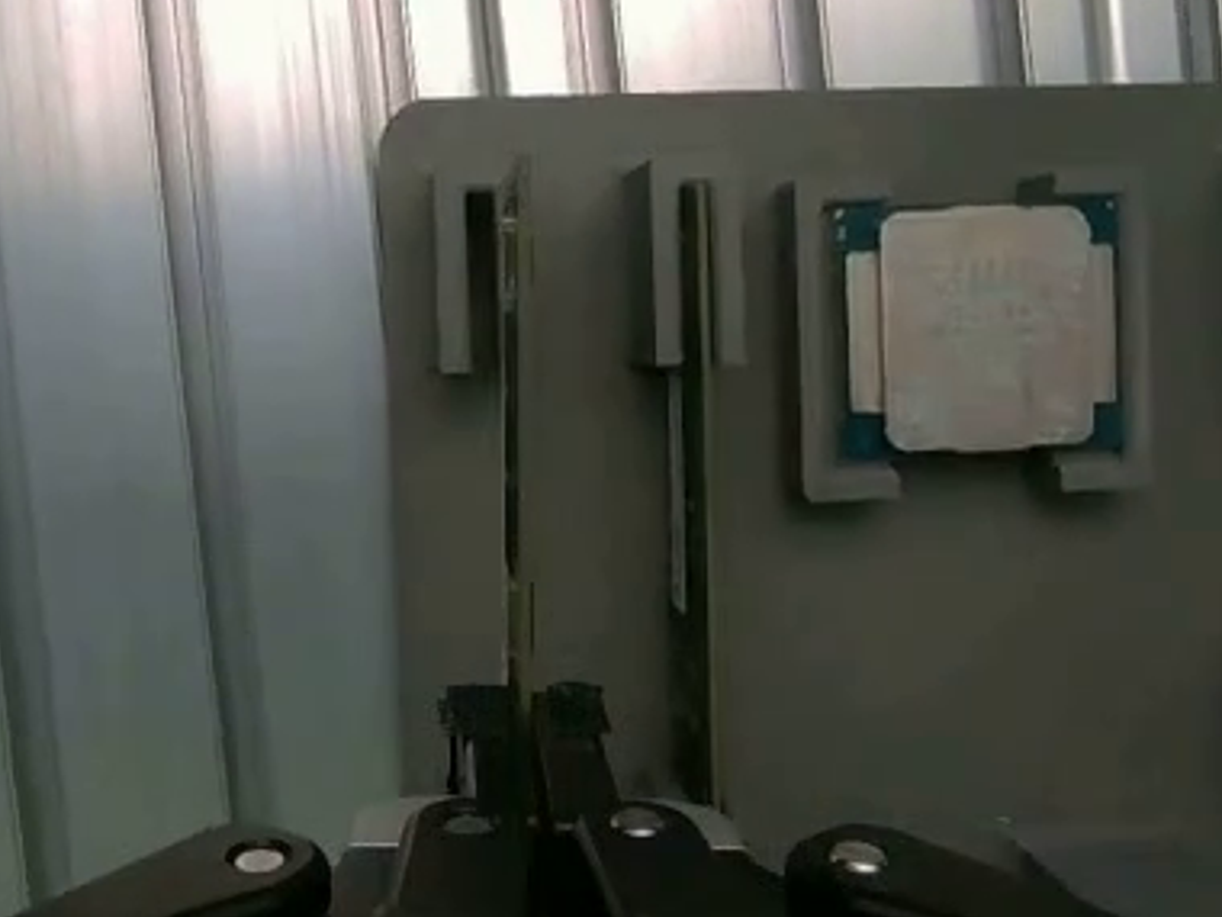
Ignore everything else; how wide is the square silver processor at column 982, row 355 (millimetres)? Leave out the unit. 47
